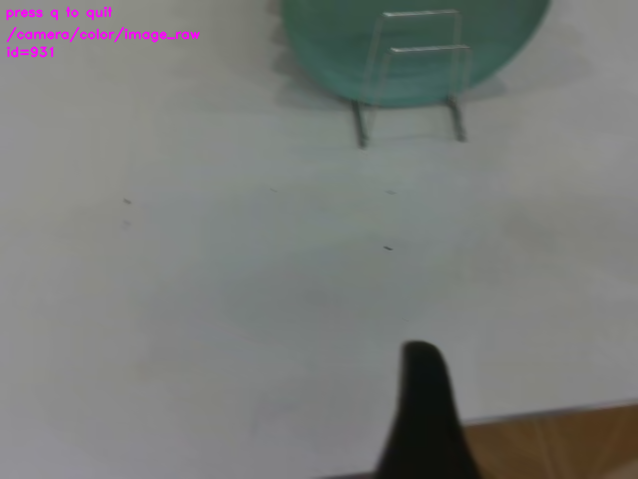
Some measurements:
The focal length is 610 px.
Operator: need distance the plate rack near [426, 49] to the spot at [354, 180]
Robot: 11.7 cm
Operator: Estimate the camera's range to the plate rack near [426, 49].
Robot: 48.5 cm
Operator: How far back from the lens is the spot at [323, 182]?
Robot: 50.1 cm
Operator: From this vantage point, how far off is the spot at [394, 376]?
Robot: 42.9 cm
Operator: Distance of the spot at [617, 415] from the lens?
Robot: 41.6 cm
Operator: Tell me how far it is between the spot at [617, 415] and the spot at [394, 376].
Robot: 15.1 cm
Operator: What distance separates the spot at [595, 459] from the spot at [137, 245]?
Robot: 36.0 cm
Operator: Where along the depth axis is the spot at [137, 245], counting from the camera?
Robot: 47.8 cm
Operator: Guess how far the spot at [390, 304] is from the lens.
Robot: 45.3 cm
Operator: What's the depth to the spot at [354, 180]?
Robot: 50.1 cm
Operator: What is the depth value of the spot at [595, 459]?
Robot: 40.4 cm
